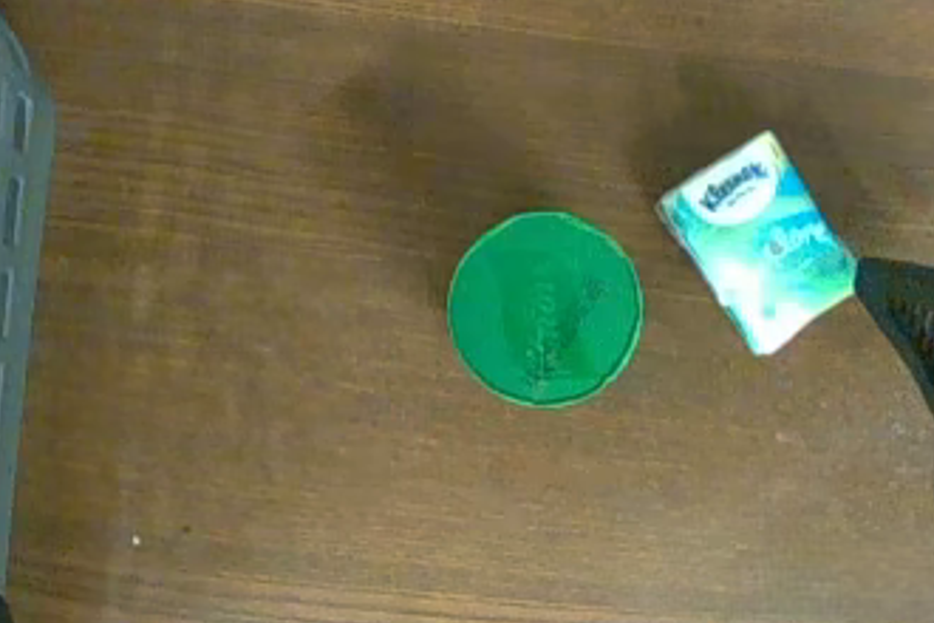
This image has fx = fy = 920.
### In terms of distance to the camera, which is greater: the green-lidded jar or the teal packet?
the teal packet

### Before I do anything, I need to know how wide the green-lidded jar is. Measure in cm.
around 6.5 cm

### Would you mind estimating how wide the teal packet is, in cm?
around 5.1 cm

